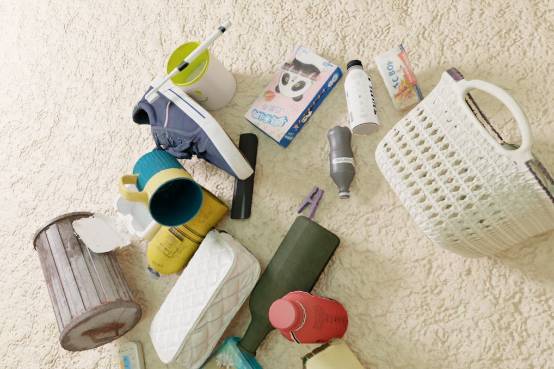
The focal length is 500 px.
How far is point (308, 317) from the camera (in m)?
0.599
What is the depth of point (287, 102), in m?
0.801
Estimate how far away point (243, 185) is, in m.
0.817
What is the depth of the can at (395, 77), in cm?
71.8
